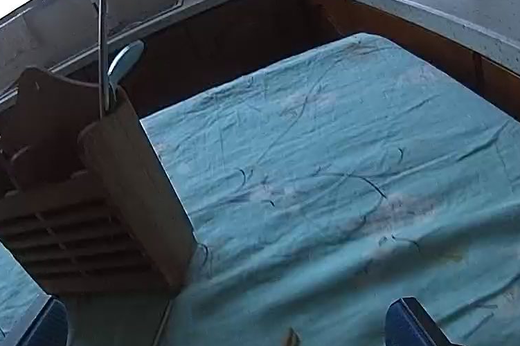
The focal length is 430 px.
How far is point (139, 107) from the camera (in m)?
1.363
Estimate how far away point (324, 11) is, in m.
0.974
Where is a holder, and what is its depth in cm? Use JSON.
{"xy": [90, 218], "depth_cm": 27.9}
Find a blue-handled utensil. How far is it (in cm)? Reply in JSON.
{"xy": [122, 62], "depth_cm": 26.8}
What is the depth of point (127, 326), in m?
0.299
